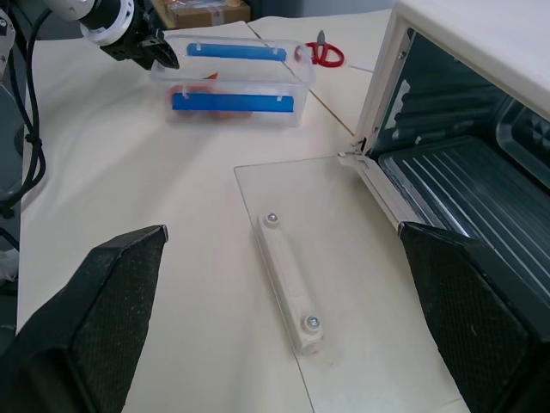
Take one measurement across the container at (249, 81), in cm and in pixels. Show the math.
Physical size ≈ 18.8 cm
Endpoints: (151, 76), (310, 85)
Apparent size = √((310 − 151)² + (85 − 76)²) = 159 px
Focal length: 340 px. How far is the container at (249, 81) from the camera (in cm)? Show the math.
Distance from the camera = focal length × physical size ÷ apparent size = 340 × 18.8 ÷ 159 = 40.2 cm
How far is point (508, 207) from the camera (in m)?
0.329
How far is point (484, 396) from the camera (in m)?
0.065
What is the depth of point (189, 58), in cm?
48.6
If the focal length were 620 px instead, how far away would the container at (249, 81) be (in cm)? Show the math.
Distance from the camera = focal length × physical size ÷ apparent size = 620 × 18.8 ÷ 159 = 73.3 cm
